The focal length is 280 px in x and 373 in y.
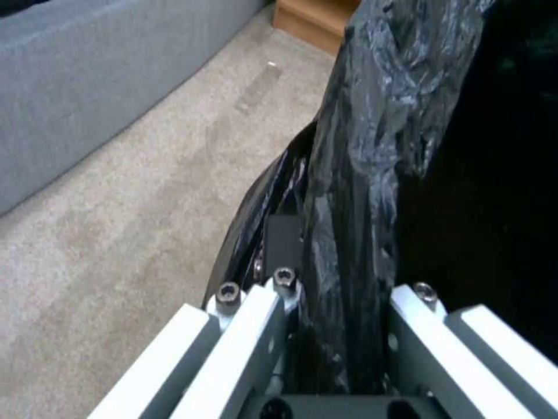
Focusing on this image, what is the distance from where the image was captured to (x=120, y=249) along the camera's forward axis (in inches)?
16.41

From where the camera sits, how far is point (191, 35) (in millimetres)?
638

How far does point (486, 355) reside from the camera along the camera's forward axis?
74 millimetres

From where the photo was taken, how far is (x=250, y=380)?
0.245 feet

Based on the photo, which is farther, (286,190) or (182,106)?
(182,106)

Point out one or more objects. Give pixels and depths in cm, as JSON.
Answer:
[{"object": "crinkled black bag", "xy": [372, 116], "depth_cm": 9.2}]

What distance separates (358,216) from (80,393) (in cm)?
37.4

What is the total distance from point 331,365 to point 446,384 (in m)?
0.034

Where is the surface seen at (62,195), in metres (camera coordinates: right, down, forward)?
(-0.345, -0.015, 0.442)

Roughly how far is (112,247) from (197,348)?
0.405 metres

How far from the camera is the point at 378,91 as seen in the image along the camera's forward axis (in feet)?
0.304

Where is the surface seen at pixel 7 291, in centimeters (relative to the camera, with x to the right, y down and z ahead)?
(-34.7, 8.0, 35.4)

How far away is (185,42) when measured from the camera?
0.626 m

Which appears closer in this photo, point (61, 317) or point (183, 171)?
point (61, 317)

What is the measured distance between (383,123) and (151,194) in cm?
46.5

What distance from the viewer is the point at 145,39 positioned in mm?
519

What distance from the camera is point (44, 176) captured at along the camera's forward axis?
1.407 ft

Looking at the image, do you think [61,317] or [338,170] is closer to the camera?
[338,170]
